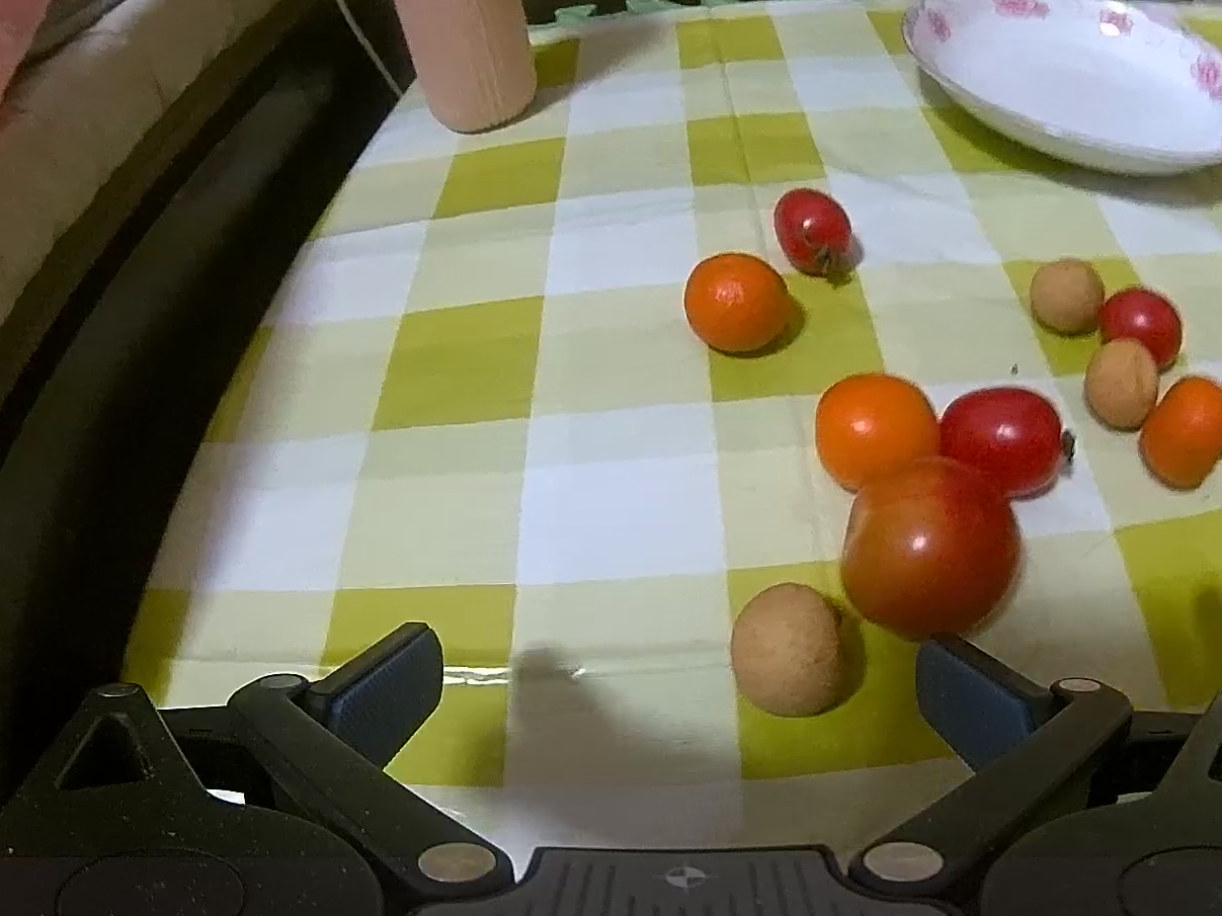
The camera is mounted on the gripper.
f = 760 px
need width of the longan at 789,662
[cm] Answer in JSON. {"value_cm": 2.4}
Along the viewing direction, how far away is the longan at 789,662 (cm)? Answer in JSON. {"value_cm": 15.8}
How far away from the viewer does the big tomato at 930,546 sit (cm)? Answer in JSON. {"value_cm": 15.8}
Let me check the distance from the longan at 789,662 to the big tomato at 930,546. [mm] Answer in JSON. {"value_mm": 40}
